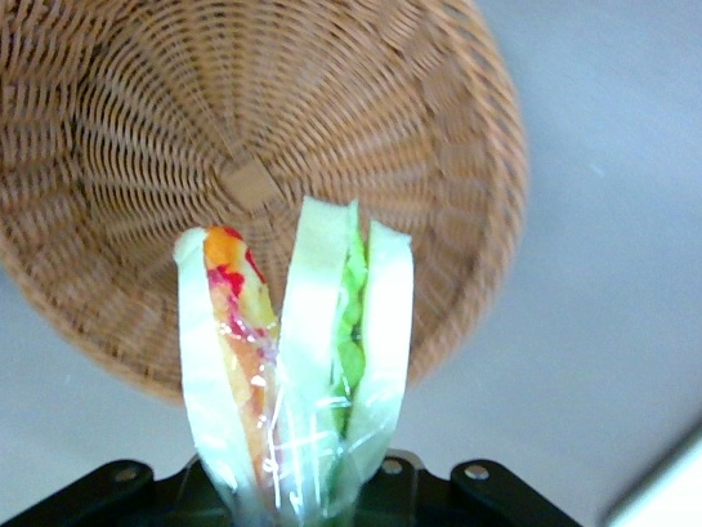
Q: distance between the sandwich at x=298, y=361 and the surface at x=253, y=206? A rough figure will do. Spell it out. Twenty centimetres
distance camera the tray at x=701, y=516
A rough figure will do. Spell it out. Forty centimetres
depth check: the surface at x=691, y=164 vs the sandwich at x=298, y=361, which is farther The surface at x=691, y=164
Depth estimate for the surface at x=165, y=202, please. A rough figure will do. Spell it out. Thirty centimetres
